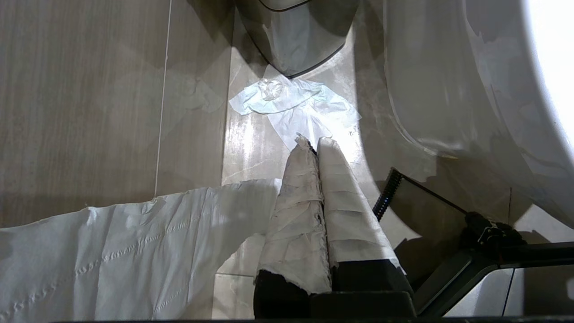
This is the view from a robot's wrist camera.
### How far apart are the point at x=198, y=16 and the point at x=43, y=101 in real space, point to point?
~28.4 cm.

### Distance of the point at x=43, y=101 from the lens?
~19.3 cm.

### Measure the point at x=419, y=266 to the point at x=341, y=69, straight line.
~43.1 cm.

### Compare the depth of the point at x=419, y=266 and the point at x=457, y=24; which is closer to the camera?
The point at x=457, y=24.

